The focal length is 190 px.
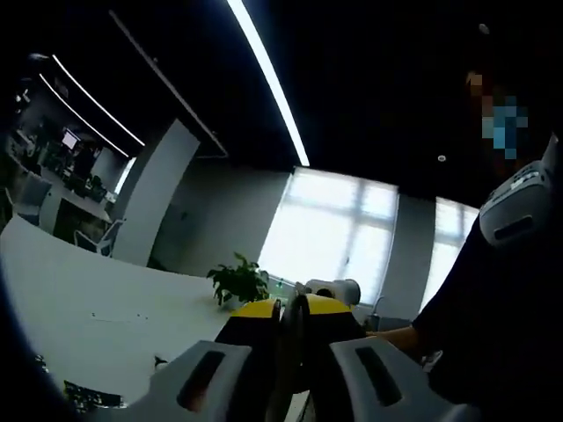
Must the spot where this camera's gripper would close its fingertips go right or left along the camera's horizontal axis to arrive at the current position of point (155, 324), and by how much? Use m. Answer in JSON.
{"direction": "left", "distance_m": 0.469}

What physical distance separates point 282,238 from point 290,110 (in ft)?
5.865

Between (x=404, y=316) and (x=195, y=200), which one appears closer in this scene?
(x=404, y=316)

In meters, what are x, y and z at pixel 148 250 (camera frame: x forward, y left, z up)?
(2.450, 2.287, -0.652)

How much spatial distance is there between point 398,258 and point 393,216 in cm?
62.2

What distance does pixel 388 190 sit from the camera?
255.0cm

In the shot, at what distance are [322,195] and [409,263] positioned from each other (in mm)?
1668

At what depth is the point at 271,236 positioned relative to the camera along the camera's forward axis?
282.8 cm

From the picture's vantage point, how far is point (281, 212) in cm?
293.6

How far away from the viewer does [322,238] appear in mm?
2599

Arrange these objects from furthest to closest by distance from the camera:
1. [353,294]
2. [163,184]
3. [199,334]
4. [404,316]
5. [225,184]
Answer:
[225,184] > [163,184] > [404,316] > [199,334] > [353,294]

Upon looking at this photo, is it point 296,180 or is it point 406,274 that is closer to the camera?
point 406,274

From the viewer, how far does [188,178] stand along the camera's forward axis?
3.841m

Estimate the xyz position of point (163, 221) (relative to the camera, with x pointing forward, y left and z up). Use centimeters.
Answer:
(354.8, 274.5, -22.5)

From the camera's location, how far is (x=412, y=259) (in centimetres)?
207.4

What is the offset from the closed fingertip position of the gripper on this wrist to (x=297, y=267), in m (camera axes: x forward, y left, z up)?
(2.421, -0.181, -0.748)

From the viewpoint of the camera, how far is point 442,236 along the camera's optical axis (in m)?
2.016

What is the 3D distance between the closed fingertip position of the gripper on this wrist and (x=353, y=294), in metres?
0.147

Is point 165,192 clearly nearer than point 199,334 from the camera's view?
No

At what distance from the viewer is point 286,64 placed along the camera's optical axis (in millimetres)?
1563

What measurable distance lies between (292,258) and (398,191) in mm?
1914

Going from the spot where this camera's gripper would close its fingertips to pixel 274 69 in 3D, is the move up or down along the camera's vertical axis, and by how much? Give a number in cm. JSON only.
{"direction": "up", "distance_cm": 131.1}

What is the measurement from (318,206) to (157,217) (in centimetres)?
264.8

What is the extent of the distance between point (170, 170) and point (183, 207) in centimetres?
105.3

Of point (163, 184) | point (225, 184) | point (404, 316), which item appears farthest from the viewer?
point (225, 184)

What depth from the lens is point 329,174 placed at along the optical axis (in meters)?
2.939

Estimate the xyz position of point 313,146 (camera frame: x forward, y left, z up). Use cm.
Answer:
(272.2, -43.7, 99.4)
